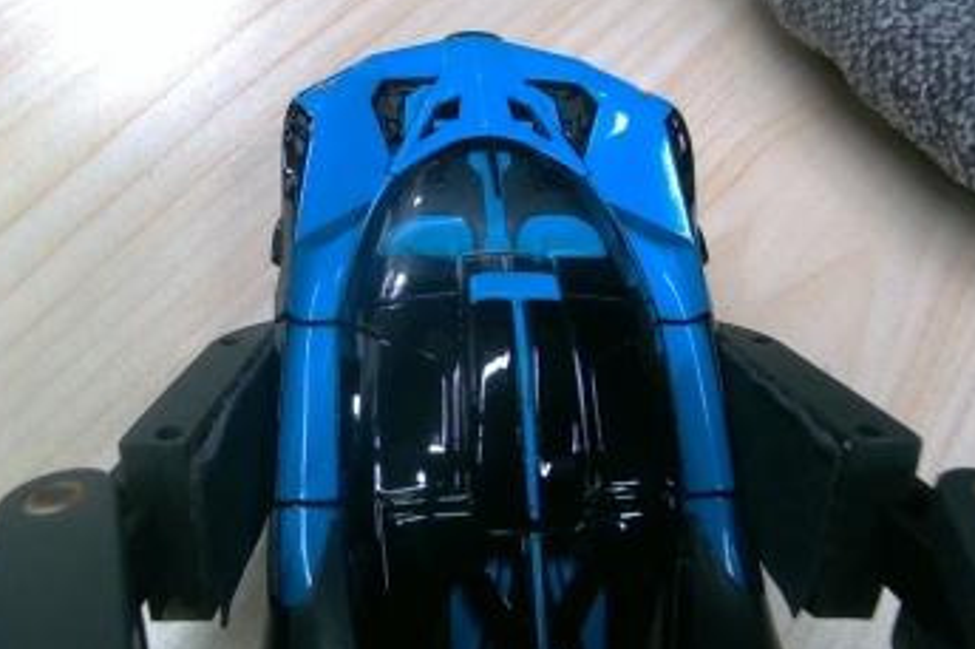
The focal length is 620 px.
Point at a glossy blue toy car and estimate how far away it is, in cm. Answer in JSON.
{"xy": [505, 517], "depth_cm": 6.7}
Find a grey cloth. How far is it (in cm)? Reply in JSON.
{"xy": [925, 43], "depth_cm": 11.4}
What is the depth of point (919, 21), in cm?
11.5
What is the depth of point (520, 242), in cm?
8.4
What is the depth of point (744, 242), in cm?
12.1
